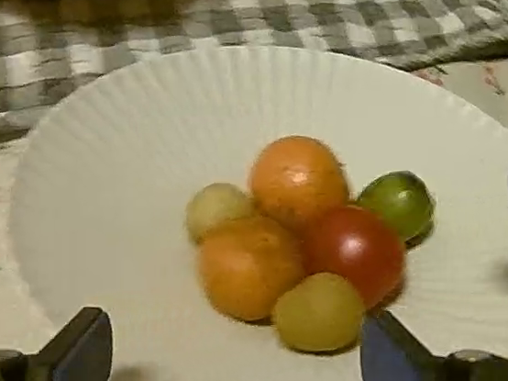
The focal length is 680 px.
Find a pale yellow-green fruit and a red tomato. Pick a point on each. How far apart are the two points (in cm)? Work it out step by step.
Pale yellow-green fruit: pixel (217, 207), depth ≈ 25.1 cm
Red tomato: pixel (354, 250), depth ≈ 23.0 cm
Offset in the image plane ≈ 4.9 cm
Depth offset = 25.1 - 23.0 = 2.1 cm
Straight-line distance = √(offset in the image plane² + depth offset²) = √(4.9² + 2.1²) = 5.3 cm
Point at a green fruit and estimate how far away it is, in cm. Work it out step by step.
Pixel: (396, 203)
Edge pixels: (375, 179), (431, 228)
Size in the image = √((431 - 375)² + (228 - 179)²) = 74 px
Physical size ≈ 2.9 cm
Depth = focal length × physical size / size in the image = 680 × 2.9 / 74 = 26.6 cm
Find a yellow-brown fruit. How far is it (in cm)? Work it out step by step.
Pixel: (319, 312)
Edge pixels: (279, 337), (359, 297)
Size in the image = √((359 - 279)² + (337 - 297)²) = 89 px
Physical size ≈ 2.9 cm
Depth = focal length × physical size / size in the image = 680 × 2.9 / 89 = 22.2 cm
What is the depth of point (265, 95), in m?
0.311
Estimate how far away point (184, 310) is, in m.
0.228
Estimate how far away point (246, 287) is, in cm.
22.1
